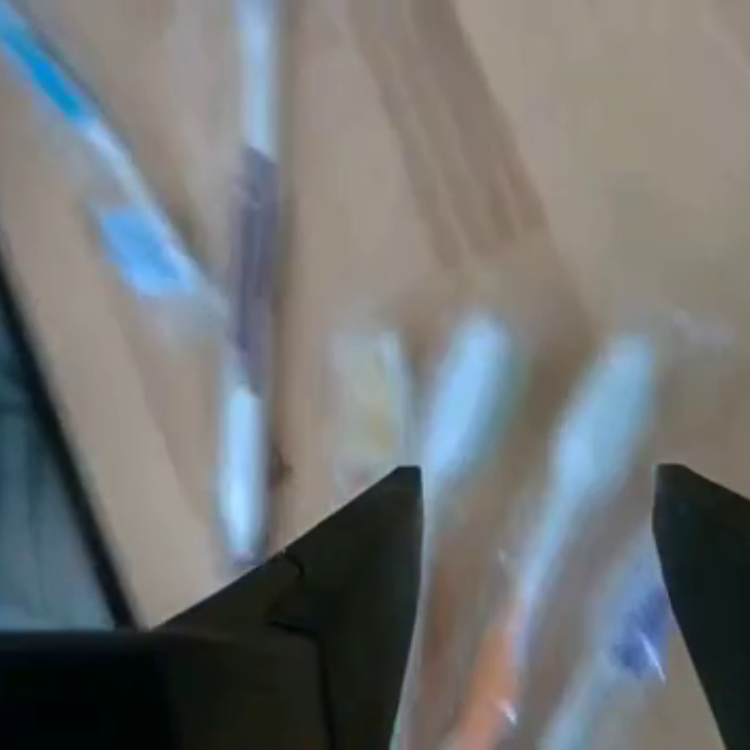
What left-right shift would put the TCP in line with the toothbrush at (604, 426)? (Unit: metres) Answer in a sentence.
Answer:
The arm's lateral step to align the jaws with the toothbrush at (604, 426) is 0.015 m right.
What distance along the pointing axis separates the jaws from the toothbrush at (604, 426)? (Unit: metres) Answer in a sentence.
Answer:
In the gripper's forward direction, the gap from the tips to the toothbrush at (604, 426) measures 0.023 m.
